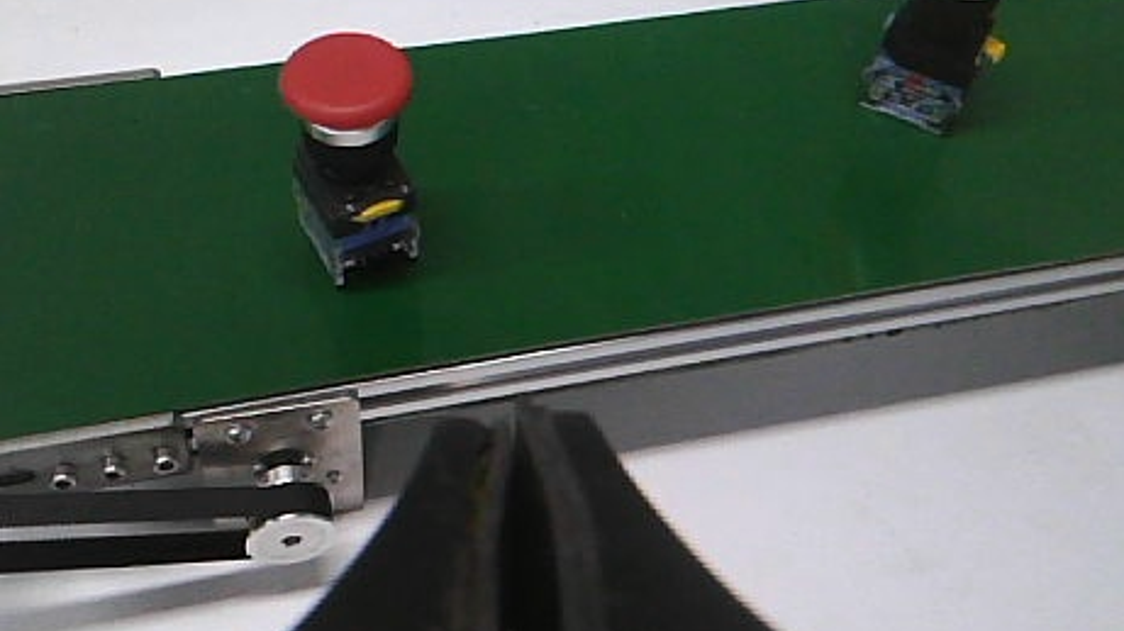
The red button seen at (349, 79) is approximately 3.6 centimetres in width.
